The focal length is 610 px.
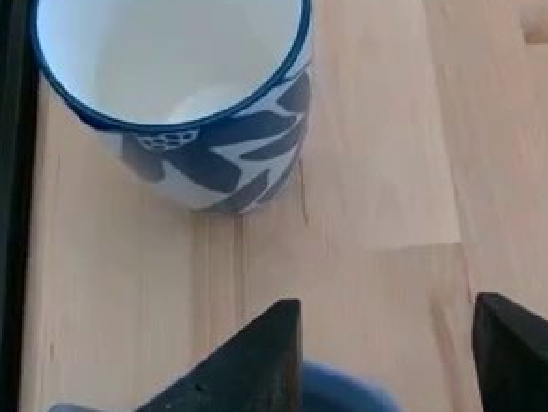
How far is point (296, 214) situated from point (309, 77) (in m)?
0.085

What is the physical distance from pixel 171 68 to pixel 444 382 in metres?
0.173

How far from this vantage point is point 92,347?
0.261m

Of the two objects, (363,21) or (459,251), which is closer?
(459,251)

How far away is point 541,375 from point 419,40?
250mm

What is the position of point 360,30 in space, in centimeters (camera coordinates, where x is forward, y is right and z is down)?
(30.2, 4.3, -8.7)

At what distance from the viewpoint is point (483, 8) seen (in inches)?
11.82

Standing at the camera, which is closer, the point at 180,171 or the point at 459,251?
the point at 180,171

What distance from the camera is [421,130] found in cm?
28.1

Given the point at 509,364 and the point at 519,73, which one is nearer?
the point at 509,364

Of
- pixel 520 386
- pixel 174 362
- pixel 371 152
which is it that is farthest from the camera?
pixel 371 152

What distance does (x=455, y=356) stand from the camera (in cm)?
24.5

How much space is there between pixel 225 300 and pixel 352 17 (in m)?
0.153

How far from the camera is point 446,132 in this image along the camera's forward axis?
0.279 m

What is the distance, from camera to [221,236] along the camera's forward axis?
0.272 metres

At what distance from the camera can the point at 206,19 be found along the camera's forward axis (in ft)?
0.799

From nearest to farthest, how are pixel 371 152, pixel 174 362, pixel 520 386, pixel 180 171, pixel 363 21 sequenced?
pixel 520 386
pixel 180 171
pixel 174 362
pixel 371 152
pixel 363 21

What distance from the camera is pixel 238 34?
25.0 cm

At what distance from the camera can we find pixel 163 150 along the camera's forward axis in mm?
184

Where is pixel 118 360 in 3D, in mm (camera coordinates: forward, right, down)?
(258, -64, 64)

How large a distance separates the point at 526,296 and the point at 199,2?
179 mm

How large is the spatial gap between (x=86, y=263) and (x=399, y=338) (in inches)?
5.48

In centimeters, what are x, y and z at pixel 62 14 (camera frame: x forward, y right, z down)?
(19.6, -6.5, -5.9)
